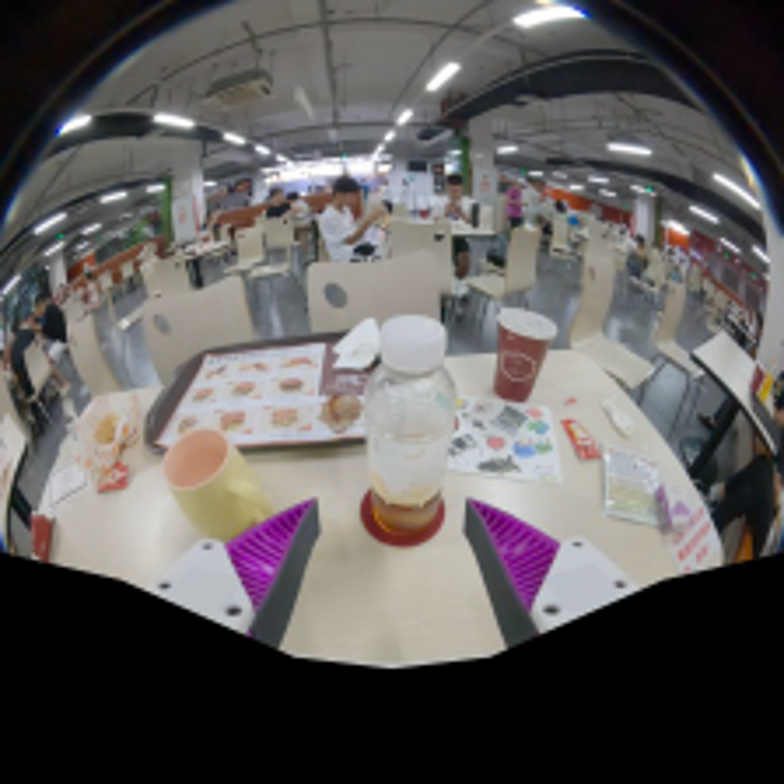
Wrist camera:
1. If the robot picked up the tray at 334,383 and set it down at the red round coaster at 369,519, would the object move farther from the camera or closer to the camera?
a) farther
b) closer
b) closer
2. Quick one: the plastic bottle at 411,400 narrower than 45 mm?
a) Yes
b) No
b) No
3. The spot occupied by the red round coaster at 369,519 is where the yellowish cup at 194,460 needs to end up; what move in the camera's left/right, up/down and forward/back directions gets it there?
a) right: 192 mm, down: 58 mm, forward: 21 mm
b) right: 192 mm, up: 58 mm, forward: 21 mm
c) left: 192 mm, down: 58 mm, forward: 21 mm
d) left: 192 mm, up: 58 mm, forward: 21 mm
a) right: 192 mm, down: 58 mm, forward: 21 mm
